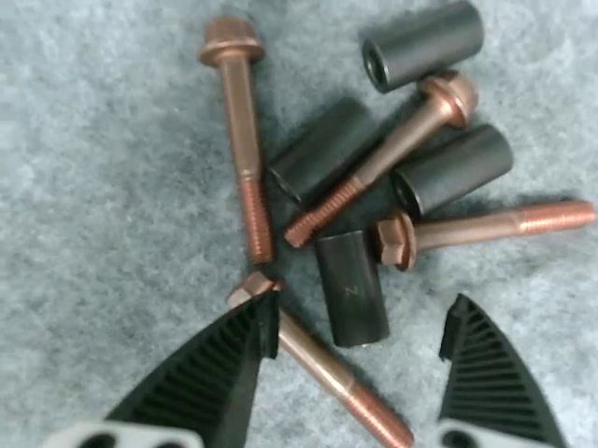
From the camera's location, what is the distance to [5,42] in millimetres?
131

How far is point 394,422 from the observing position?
129 millimetres

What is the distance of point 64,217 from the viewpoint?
13.0cm

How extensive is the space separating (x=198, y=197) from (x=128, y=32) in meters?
0.057

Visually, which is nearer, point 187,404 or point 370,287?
point 187,404

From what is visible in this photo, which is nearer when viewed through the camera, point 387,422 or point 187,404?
point 187,404

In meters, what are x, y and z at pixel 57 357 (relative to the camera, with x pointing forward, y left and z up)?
(0.128, 0.076, -0.040)

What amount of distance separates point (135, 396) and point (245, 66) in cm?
9.4

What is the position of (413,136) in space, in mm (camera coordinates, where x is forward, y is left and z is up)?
(128, -32, 27)

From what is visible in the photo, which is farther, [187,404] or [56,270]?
[56,270]

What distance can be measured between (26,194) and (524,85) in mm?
163

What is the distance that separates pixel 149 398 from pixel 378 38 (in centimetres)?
11.1

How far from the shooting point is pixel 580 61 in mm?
141

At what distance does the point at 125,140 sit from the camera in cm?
13.2

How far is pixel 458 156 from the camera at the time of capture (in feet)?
0.410

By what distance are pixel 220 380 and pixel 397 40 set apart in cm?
10.4

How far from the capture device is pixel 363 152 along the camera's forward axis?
0.417 ft

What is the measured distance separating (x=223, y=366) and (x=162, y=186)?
0.064 meters

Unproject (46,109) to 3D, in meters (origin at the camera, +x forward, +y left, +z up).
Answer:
(0.131, 0.082, 0.036)

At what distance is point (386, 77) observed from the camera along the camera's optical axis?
0.125 metres

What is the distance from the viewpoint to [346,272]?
0.123 meters
